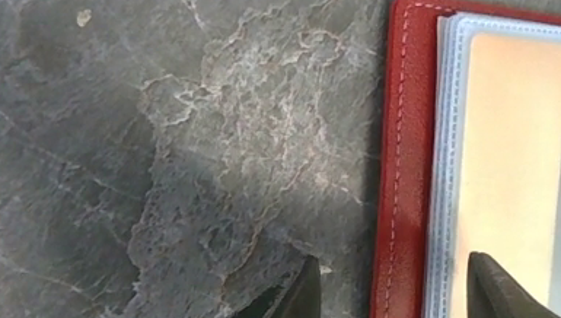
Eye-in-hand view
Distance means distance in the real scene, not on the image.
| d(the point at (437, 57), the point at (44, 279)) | 98 millimeters. |
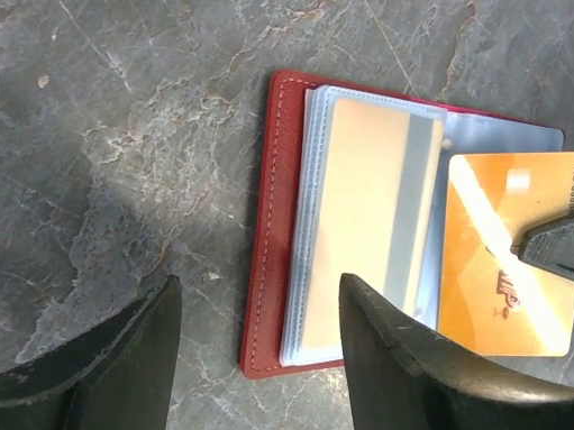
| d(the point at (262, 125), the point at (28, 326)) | 92 millimeters. |
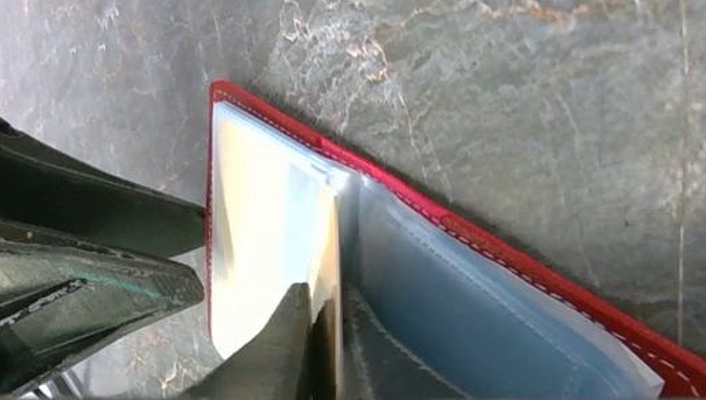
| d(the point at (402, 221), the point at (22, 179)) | 146 millimeters. |
